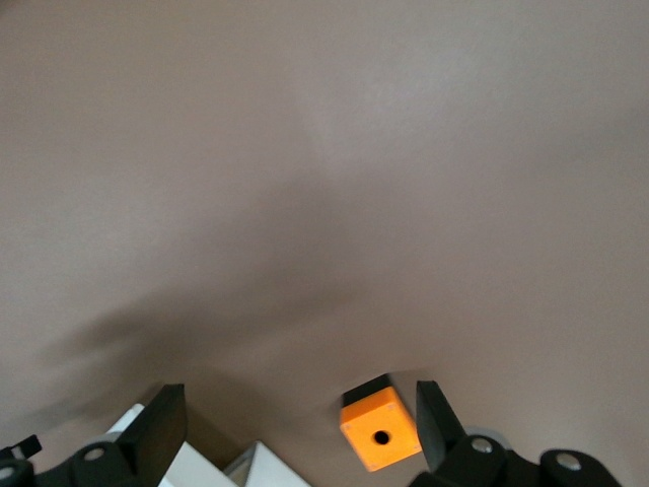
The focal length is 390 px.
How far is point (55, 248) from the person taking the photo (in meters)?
0.506

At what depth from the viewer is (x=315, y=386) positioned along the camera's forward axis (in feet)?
1.755

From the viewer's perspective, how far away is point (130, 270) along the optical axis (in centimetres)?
50.8

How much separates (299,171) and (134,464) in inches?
14.99

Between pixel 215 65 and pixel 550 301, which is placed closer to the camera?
pixel 215 65

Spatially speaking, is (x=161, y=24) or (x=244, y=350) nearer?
(x=161, y=24)

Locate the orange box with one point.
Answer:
[379, 435]

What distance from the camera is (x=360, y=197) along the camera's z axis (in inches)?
18.30

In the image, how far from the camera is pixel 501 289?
484 millimetres

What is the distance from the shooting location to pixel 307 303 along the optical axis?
505mm

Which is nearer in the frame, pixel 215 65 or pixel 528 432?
pixel 215 65

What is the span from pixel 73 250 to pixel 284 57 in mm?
362

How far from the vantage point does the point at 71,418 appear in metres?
0.573

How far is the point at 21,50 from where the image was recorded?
17.56 inches

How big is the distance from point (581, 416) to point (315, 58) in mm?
569

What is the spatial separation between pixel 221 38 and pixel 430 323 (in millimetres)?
418

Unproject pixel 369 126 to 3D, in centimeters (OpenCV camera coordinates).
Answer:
(4.8, -13.4, 44.4)

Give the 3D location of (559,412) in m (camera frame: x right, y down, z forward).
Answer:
(0.312, 0.225, 0.522)
